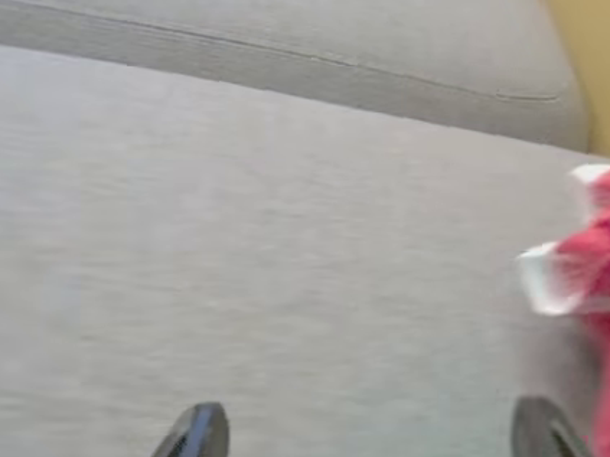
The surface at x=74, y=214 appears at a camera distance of 0.21m.
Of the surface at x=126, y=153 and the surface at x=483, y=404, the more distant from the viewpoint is the surface at x=126, y=153.
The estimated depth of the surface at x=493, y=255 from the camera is 0.23m.
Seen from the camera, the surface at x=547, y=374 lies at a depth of 0.18m.
